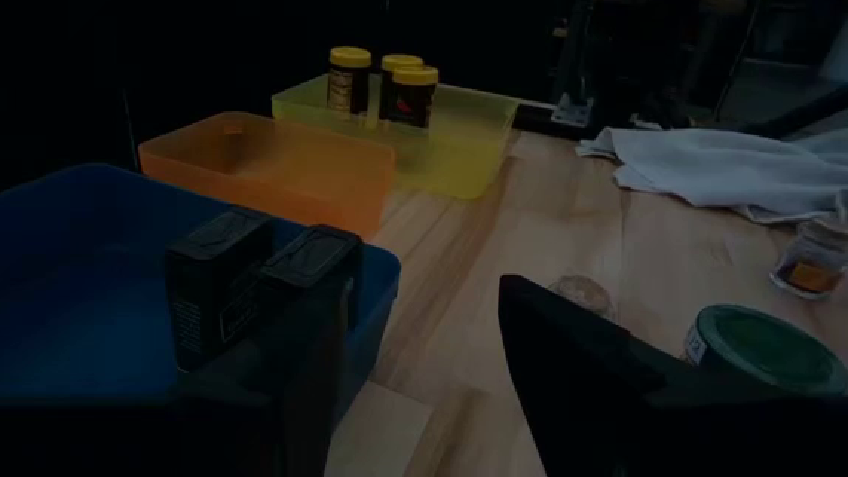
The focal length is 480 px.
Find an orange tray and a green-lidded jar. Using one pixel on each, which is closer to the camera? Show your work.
Orange tray: pixel (308, 174), depth ≈ 47.8 cm
Green-lidded jar: pixel (743, 344), depth ≈ 17.6 cm
Depths: 17.6 < 47.8
Closer to the camera: green-lidded jar
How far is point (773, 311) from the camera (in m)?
0.376
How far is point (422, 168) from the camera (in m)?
0.507
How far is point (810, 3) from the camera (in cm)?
351.5
